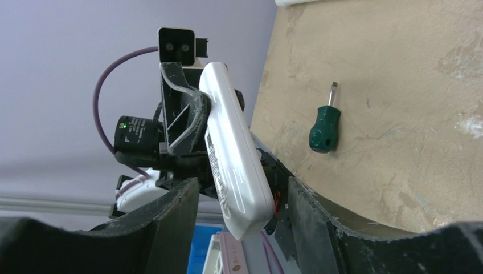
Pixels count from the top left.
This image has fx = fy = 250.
Estimate how far the green-handled screwdriver sits to the left or right of the gripper tips.
3.9 inches right, roughly.
How far is the green-handled screwdriver from me, looking through this camera?
Approximately 12.2 inches.
